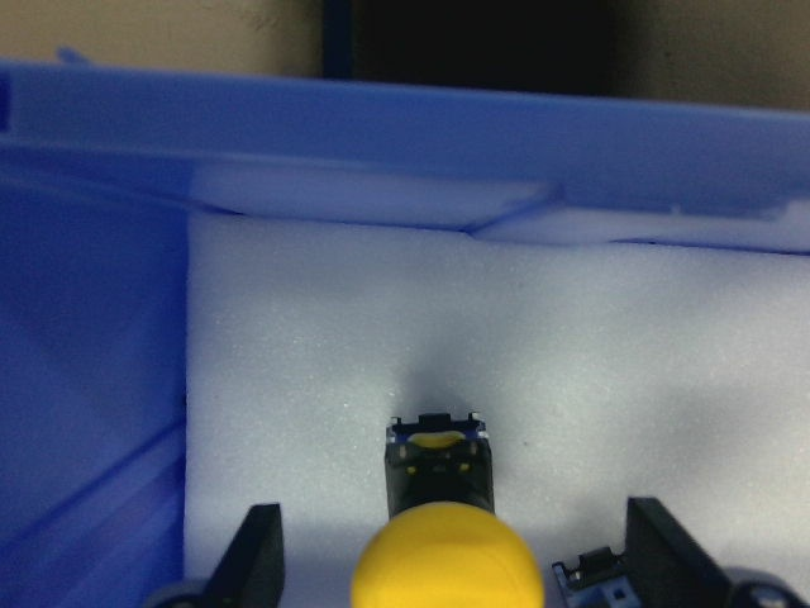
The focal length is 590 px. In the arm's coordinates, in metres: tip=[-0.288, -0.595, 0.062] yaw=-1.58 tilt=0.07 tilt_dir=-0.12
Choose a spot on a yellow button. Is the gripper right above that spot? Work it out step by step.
Yellow button: pixel (443, 554)
Where the gripper would land: (450, 516)
Gap right in the image ≈ -0.004 m
Gap up in the image ≈ 0.004 m
Image right, in the arm's axes = (cos(yaw), sin(yaw)) = (cos(-1.58), sin(-1.58)) = (-0.009, -1.000)
Image up, in the arm's axes = (-sin(yaw), cos(yaw)) = (1.000, -0.009)
Move = gap right × image right + gap up × image up = -0.004 × (-0.009, -1.000) + 0.004 × (1.000, -0.009) = (0.004, 0.004) m
Goal = tip + move = (-0.288, -0.595) + (0.004, 0.004) = (-0.284, -0.591) m
Length of the move = √(0.004² + 0.004²) = 0.006 m
Lined up (within 0.02 m)? 0.006 < 0.02, so yes
